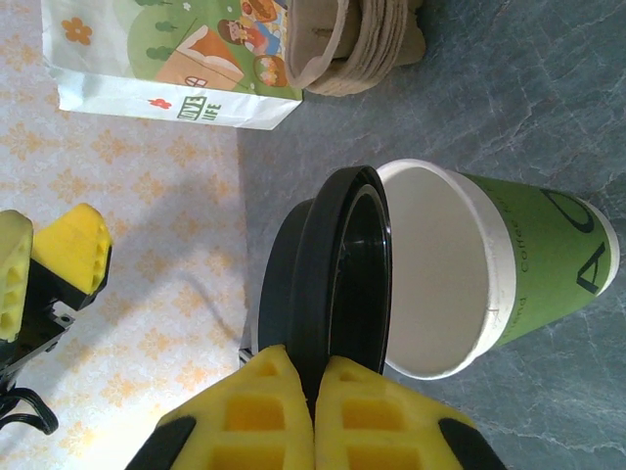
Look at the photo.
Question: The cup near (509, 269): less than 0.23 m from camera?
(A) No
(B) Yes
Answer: (B) Yes

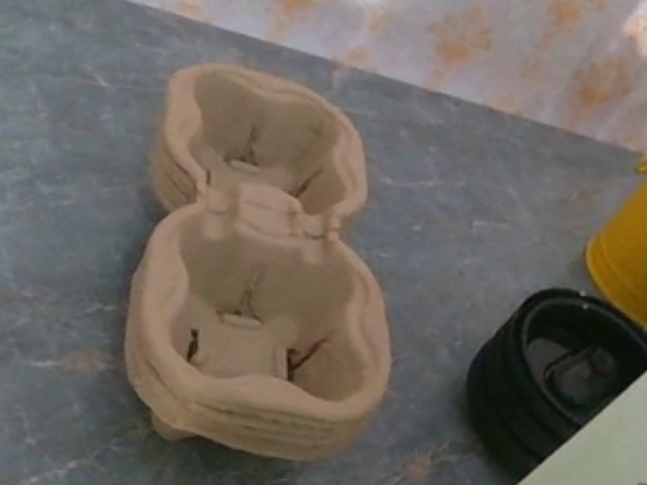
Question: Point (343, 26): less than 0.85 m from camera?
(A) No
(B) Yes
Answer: (B) Yes

